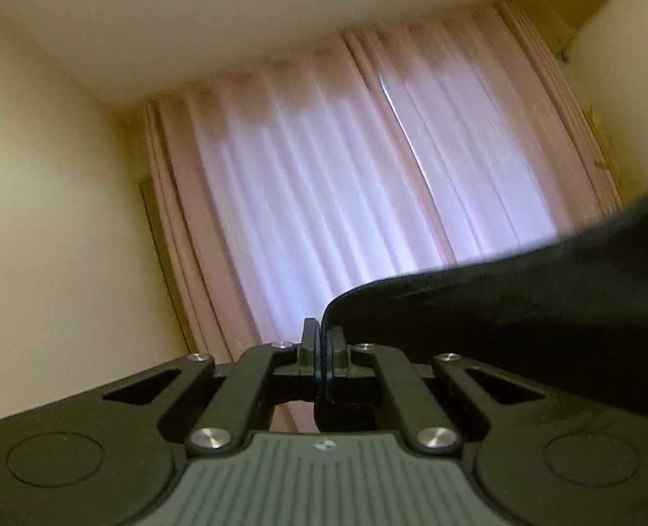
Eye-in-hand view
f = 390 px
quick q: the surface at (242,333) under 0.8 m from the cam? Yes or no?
No
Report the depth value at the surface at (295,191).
Estimated at 1.53 m.
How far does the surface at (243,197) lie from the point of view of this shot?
Estimated at 1.53 m.
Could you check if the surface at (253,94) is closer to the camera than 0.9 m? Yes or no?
No
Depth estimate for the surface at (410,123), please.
Its depth is about 1.55 m.
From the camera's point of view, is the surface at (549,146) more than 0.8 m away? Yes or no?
Yes
